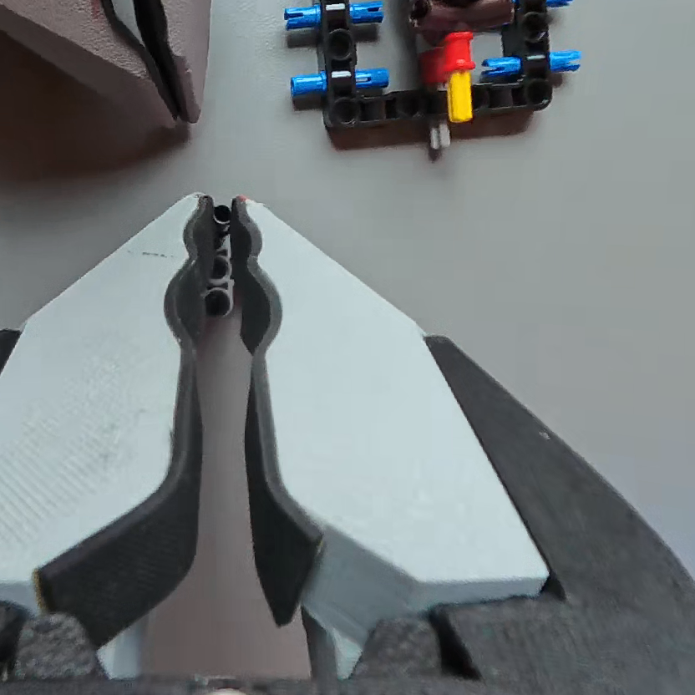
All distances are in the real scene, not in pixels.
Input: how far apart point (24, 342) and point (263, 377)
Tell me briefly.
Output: Around 3.4 centimeters, point to point.
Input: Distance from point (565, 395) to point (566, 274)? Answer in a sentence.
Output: I get 3.2 centimeters.
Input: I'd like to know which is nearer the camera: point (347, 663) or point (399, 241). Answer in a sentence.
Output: Point (347, 663) is closer to the camera.
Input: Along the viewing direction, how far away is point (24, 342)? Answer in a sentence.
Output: That's 8.7 centimeters.
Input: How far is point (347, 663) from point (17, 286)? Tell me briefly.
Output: Approximately 11.8 centimeters.
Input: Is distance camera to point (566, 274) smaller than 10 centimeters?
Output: No.
